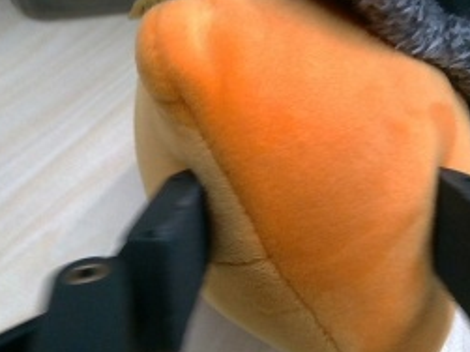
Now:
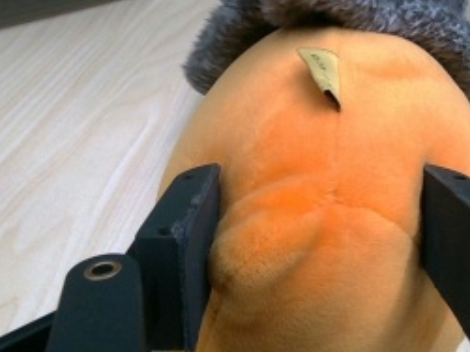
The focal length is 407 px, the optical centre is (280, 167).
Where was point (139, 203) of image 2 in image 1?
hidden
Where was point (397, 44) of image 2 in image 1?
moved
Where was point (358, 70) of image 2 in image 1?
moved
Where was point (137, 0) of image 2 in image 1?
hidden
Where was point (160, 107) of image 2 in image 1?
hidden
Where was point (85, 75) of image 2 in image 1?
hidden
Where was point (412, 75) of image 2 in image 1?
moved
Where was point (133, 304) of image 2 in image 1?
on the gripper
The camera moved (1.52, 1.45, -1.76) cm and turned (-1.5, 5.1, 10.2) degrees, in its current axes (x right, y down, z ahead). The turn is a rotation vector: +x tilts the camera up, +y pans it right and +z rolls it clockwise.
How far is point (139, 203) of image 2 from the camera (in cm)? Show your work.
In image 1: hidden, so can't triangulate
Depth: about 20.5 cm
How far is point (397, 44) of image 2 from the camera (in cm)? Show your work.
In image 1: it moved, so can't triangulate
Depth: about 12.2 cm
